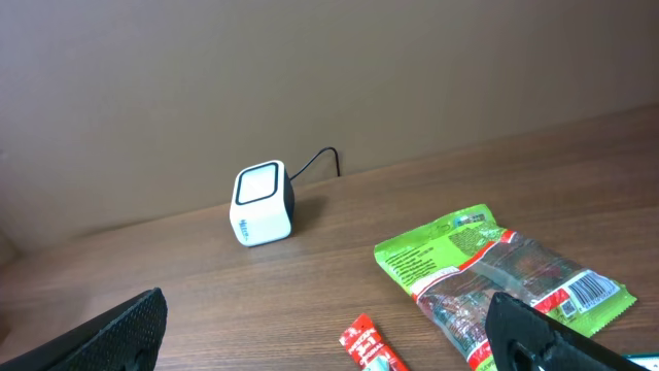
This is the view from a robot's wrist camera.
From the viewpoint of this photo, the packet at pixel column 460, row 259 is 32 cm away.
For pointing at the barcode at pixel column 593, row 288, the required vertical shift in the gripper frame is down.
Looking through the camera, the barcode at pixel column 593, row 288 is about 25 cm away.
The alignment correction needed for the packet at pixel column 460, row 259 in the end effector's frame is 13 cm right and 13 cm down.
